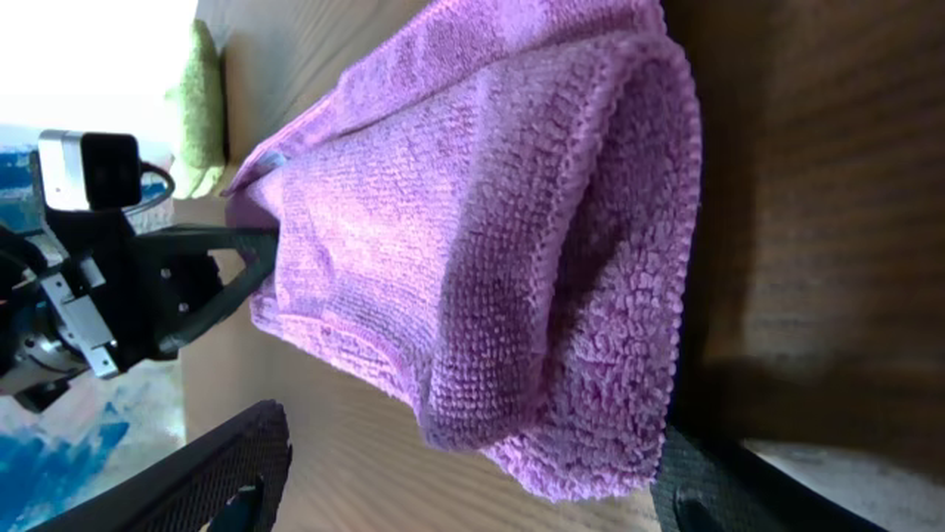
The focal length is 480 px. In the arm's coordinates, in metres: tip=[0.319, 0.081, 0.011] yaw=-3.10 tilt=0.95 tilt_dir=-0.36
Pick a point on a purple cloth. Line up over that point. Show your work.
Purple cloth: at (474, 189)
Going straight down, the gripper lands at: (467, 439)
Offset right in the image ≈ 0.002 m
Offset up in the image ≈ 0.049 m
Image right, in the arm's axes = (cos(yaw), sin(yaw)) = (cos(-3.10), sin(-3.10)) = (-0.999, -0.042)
Image up, in the arm's axes = (-sin(yaw), cos(yaw)) = (0.042, -0.999)
Move = offset right * image right + offset up * image up = 0.002 * (-0.999, -0.042) + 0.049 * (0.042, -0.999) = (0.000, -0.049) m
Goal = tip + move = (0.319, 0.081) + (0.000, -0.049) = (0.319, 0.032) m
Length of the move = sqrt(0.000^2 + (-0.049)^2) = 0.049 m
Lined up before moving (within 0.02 m)? 0.049 >= 0.02, so no
